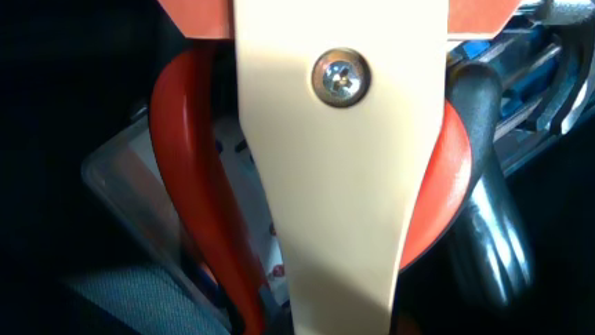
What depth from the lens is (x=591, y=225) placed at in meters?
0.118

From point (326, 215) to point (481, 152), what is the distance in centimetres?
3.6

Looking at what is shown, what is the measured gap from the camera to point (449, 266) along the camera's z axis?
0.112 metres

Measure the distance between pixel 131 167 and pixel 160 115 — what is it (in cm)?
4.5

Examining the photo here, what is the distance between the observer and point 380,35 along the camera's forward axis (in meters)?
0.065

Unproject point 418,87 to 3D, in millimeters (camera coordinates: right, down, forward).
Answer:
(18, -12, 66)

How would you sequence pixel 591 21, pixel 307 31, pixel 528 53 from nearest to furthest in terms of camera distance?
pixel 307 31
pixel 591 21
pixel 528 53

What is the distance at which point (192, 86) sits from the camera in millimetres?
86

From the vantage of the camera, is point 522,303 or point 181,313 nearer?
point 522,303

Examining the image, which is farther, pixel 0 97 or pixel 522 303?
pixel 0 97

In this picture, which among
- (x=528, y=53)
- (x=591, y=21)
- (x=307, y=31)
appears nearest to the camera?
(x=307, y=31)

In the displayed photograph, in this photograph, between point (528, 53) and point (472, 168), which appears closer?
point (472, 168)

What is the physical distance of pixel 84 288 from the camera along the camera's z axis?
13.9 cm

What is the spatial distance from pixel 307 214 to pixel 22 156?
9.7 centimetres

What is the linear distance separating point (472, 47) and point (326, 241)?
0.079 meters

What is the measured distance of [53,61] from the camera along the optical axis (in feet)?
0.419

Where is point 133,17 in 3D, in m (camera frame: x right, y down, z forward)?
(-0.043, -0.040, 0.126)

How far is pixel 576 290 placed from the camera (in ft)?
0.354

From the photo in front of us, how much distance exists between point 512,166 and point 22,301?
140mm

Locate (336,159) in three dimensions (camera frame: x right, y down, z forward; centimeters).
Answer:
(0.6, -0.1, 7.0)

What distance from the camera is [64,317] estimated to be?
0.429ft

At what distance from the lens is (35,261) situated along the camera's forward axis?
0.137 m
